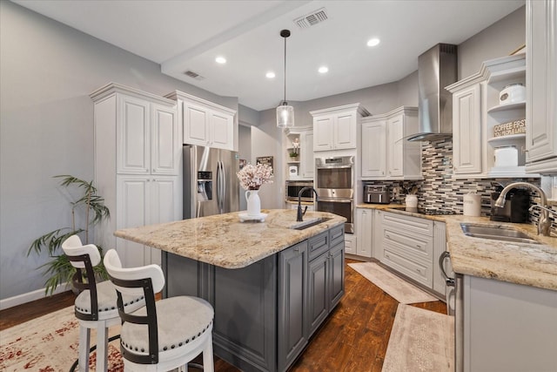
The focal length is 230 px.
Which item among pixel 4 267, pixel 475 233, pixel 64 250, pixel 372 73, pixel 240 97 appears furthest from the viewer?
pixel 240 97

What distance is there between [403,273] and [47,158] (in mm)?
4533

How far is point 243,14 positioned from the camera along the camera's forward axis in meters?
2.63

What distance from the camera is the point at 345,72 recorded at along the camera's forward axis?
384 cm

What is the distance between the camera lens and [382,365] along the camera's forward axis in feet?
5.44

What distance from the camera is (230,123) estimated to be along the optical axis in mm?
4172

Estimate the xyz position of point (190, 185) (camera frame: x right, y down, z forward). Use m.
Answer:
(-1.29, -0.01, 3.42)

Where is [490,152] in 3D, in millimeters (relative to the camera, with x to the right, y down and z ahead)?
(2095, -336, 2316)

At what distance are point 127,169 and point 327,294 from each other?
2.66 metres

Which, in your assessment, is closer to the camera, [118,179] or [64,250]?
[64,250]

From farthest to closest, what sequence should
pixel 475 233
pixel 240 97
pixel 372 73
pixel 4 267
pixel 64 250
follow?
pixel 240 97 → pixel 372 73 → pixel 4 267 → pixel 475 233 → pixel 64 250

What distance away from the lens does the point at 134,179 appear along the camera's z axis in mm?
2904

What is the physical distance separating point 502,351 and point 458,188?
8.66 ft

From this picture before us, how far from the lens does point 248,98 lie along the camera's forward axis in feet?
16.3

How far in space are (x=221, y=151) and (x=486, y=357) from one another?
11.6ft

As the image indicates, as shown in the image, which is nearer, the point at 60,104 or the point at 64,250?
the point at 64,250

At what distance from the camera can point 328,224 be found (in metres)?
2.09

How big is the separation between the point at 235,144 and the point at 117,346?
3.49 meters

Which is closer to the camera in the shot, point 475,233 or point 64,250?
point 64,250

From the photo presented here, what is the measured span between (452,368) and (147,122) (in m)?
3.84

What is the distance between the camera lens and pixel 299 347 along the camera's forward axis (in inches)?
66.5

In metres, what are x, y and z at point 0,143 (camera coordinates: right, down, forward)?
(-2.81, -0.43, 2.37)

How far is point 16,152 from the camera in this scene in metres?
2.46
